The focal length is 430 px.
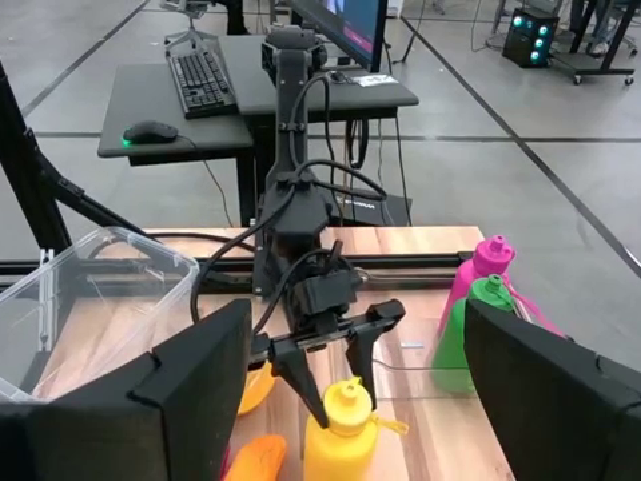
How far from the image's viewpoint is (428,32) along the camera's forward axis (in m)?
5.500

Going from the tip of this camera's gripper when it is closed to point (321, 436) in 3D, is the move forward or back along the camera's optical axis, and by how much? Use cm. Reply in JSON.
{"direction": "forward", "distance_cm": 31.4}

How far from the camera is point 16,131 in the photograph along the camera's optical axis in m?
0.540

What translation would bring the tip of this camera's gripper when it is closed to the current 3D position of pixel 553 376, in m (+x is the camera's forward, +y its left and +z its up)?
(-0.039, -0.028, -0.003)

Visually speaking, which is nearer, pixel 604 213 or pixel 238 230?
pixel 238 230

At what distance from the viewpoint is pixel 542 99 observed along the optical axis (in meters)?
3.962

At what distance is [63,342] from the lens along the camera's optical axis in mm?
656

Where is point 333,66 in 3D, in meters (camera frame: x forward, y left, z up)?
(1.247, -0.036, 0.504)

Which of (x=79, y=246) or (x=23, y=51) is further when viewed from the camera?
(x=23, y=51)

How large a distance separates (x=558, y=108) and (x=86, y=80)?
13.764 ft

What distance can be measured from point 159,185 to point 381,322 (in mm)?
2405

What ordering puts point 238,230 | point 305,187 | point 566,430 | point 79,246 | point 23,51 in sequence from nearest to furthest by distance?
point 566,430 < point 305,187 < point 79,246 < point 238,230 < point 23,51

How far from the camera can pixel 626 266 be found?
224.0 cm

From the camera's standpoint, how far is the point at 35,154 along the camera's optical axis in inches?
22.34

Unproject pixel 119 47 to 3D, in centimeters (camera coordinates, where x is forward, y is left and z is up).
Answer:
(450.5, 212.2, 203.5)

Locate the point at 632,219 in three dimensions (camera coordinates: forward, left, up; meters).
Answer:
(2.564, -1.859, 0.122)

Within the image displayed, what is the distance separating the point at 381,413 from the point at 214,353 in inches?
22.44

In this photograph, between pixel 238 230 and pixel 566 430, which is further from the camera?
pixel 238 230

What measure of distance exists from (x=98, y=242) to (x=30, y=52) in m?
4.666

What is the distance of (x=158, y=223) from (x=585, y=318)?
215.0 cm

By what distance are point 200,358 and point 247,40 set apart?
5.106ft

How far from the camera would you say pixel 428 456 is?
55.1 centimetres

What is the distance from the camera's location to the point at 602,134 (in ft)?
11.357

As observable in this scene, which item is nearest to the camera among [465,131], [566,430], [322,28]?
[566,430]

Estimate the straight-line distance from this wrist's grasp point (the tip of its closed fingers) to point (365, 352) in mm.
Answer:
348

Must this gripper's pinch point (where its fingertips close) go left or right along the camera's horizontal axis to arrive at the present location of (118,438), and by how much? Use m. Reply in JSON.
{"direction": "left", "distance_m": 0.033}

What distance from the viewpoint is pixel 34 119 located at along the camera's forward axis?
3.151 metres
